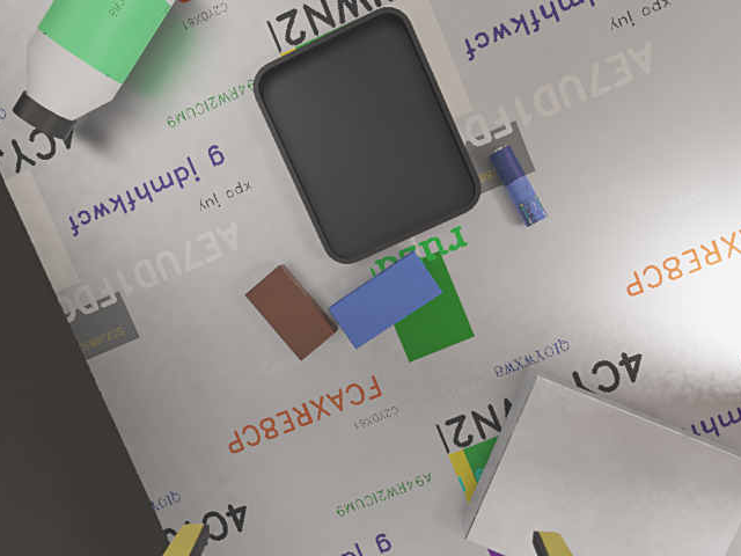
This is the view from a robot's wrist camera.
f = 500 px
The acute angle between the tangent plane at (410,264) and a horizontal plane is 1 degree.
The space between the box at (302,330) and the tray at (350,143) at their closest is 27 mm.
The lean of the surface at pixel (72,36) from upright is 74 degrees.
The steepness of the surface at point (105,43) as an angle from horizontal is 51 degrees.
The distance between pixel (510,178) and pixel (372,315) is 118 mm.
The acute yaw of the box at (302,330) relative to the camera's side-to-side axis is 50 degrees.
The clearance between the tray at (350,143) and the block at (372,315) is 8 mm.
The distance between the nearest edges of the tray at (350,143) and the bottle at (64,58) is 64 mm.
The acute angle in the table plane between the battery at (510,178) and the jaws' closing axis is 60 degrees.
